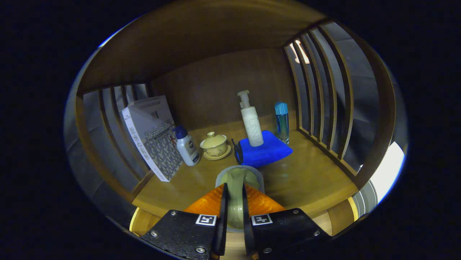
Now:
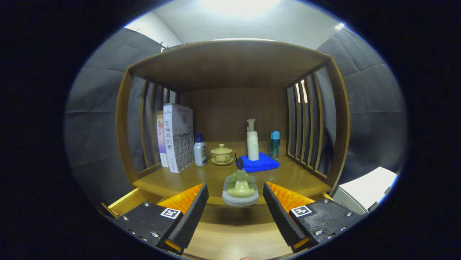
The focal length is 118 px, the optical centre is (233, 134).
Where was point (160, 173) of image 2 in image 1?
[153, 184]
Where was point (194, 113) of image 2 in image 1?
[170, 101]
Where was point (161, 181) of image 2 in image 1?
[154, 195]
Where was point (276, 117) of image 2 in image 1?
[277, 83]
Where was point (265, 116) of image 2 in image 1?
[262, 83]
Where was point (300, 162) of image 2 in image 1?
[319, 143]
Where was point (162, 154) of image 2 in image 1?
[148, 160]
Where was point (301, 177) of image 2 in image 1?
[322, 171]
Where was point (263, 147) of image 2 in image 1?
[267, 123]
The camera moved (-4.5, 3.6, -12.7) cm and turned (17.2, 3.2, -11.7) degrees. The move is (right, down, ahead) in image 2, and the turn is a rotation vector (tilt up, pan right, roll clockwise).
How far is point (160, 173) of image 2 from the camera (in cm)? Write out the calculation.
In image 1: (153, 184)
Lens distortion: too large to triangulate
Depth by eye ≈ 31.4 cm
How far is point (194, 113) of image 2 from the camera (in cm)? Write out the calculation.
In image 1: (170, 101)
Lens distortion: too large to triangulate
Depth by eye ≈ 52.6 cm
